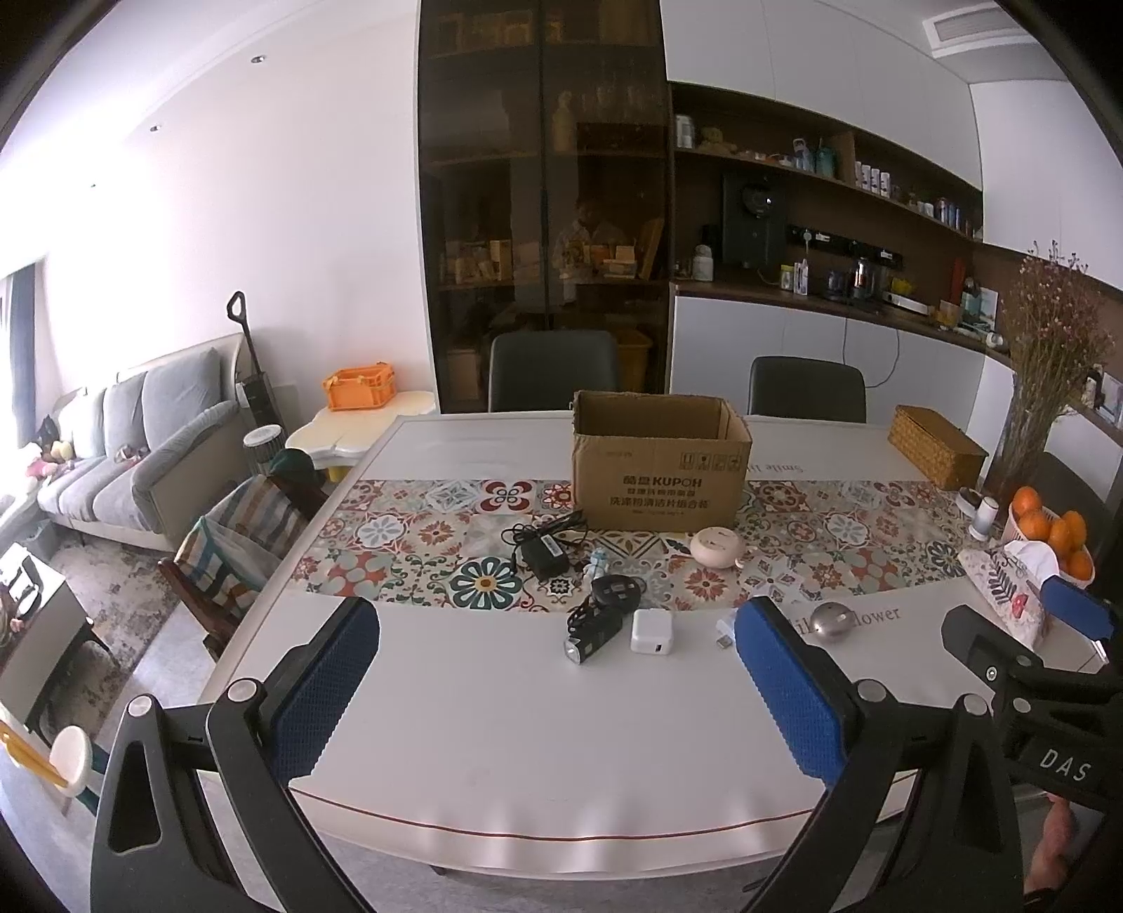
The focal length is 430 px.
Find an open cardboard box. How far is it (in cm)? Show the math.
Location: (659, 468)
Edges: (570, 460), (748, 465)
Size in pixels = sqrt((748 - 570)^2 + (465 - 460)^2) = 178 px
Real size ≈ 23.2 cm
Depth = focal length * real size / size in pixels = 430 * 23.2 / 178 = 56.0 cm
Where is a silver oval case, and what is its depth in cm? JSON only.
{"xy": [831, 622], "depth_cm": 40.0}
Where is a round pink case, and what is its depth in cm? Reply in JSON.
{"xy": [715, 545], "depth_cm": 52.1}
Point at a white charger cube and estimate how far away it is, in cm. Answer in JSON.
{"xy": [650, 631], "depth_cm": 42.0}
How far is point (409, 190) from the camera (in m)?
1.47
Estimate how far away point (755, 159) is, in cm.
115.6
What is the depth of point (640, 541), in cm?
58.8
